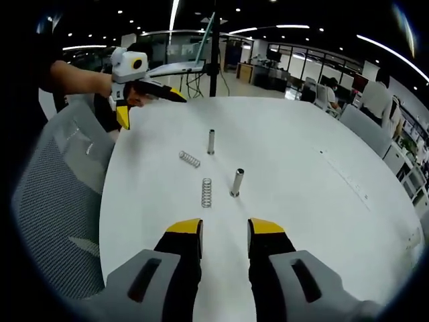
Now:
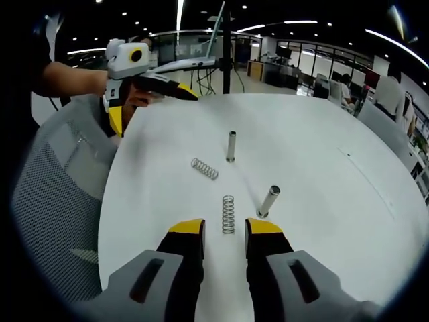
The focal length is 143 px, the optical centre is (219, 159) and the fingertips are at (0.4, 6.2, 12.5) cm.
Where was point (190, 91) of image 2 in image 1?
[179, 94]
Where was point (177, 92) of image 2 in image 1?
[170, 95]
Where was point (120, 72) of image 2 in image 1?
[123, 77]
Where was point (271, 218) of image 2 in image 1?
[241, 197]
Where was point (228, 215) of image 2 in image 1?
[207, 193]
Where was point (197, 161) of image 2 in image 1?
[183, 153]
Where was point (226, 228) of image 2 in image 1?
[205, 203]
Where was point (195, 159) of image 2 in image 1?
[182, 151]
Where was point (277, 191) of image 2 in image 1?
[242, 172]
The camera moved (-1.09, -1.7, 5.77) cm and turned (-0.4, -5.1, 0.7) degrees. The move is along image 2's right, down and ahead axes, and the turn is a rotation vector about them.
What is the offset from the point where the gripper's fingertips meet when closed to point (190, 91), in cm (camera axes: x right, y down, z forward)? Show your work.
Same point in image 1: (179, 94)
Lens distortion: small
Without the rotation = (179, 94) rotated by (0.4, 5.1, -0.7) degrees = (192, 95)
Parallax in y = 95 - 91 = 4 px, too small to triangulate
Depth ≈ 24.1 cm
Right of the camera ≈ -5.5 cm
Down from the camera ≈ -12.6 cm
Offset = (right, down, depth) - fingertips = (-5.5, -12.6, 24.1) - (0.4, 6.2, 12.5) = (-5.9, -18.8, 11.6) cm
Would the fingertips close on that exact spot? no
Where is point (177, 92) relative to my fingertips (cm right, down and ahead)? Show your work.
Same point in image 1: (170, 95)
Lens distortion: too large to triangulate
Depth ≈ 23.7 cm
Right of the camera ≈ -7.8 cm
Down from the camera ≈ -12.3 cm
Offset = (right, down, depth) - fingertips = (-7.8, -12.3, 23.7) - (0.4, 6.2, 12.5) = (-8.2, -18.5, 11.2) cm
Would the fingertips close on that exact spot? no
